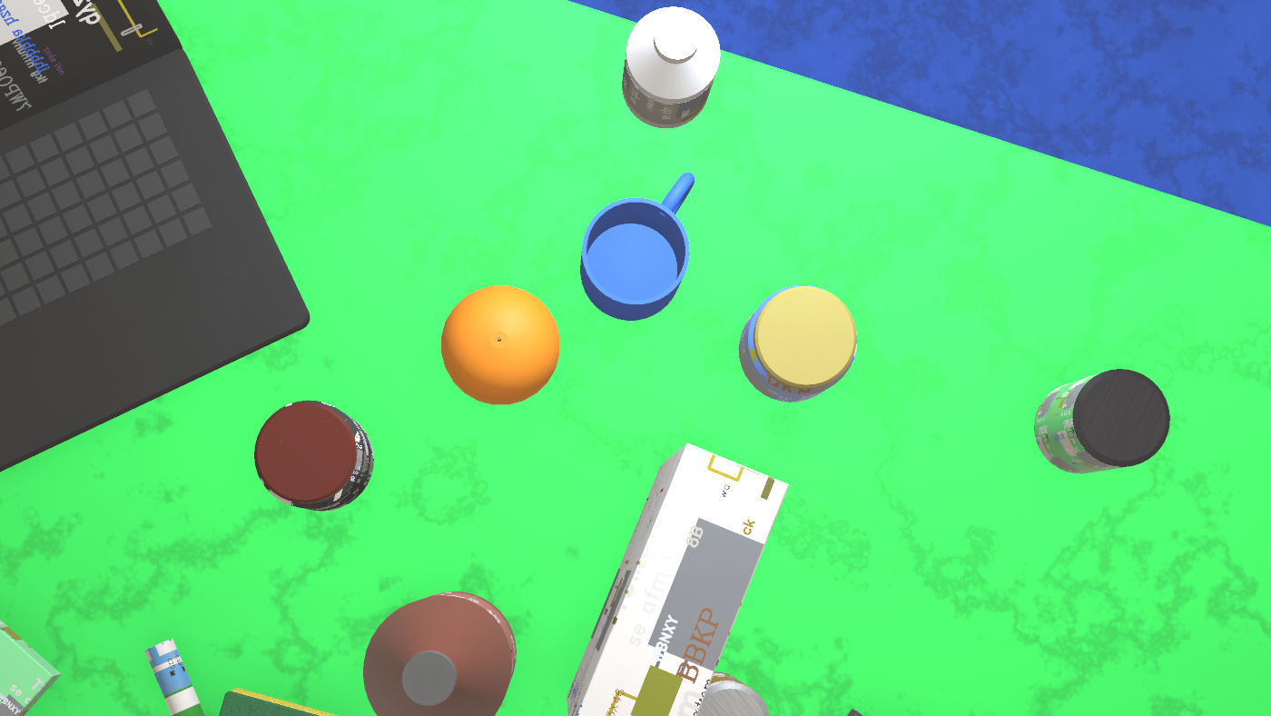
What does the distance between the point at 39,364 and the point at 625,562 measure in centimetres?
44.3

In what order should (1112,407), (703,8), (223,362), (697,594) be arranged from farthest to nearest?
(703,8)
(223,362)
(1112,407)
(697,594)

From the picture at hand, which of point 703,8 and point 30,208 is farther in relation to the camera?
point 703,8

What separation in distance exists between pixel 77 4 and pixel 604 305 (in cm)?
41.8

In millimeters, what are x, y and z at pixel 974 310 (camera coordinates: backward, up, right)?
(-1528, 35, 248)

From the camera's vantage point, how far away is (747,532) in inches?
47.13

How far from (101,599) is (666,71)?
546 millimetres

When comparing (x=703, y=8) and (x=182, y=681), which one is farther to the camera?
(x=703, y=8)

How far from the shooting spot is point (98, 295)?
4.897 feet

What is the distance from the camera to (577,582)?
1499 millimetres

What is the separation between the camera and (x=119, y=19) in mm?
1466

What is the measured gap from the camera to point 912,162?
5.043 feet

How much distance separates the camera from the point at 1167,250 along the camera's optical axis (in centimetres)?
153.8

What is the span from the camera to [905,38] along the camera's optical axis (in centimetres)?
243.2

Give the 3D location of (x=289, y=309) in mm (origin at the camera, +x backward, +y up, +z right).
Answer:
(-1497, 35, -248)

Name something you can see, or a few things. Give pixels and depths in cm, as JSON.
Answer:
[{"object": "mug", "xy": [636, 254], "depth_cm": 151.8}]

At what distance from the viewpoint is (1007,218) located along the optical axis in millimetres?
1536

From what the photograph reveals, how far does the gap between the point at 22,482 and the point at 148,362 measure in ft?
0.408
